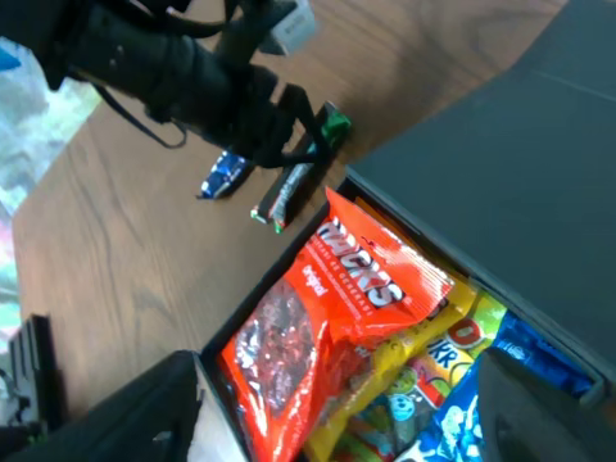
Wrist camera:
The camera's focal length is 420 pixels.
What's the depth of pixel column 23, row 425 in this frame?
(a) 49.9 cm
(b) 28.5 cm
a
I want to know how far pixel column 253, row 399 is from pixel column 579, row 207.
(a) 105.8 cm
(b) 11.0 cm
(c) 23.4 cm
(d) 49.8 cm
c
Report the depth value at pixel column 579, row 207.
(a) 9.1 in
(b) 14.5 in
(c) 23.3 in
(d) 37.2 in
a
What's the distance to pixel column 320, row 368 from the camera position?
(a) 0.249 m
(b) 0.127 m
a
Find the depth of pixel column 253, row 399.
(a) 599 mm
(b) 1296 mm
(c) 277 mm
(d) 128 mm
c
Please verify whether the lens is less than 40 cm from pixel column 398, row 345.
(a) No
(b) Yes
b
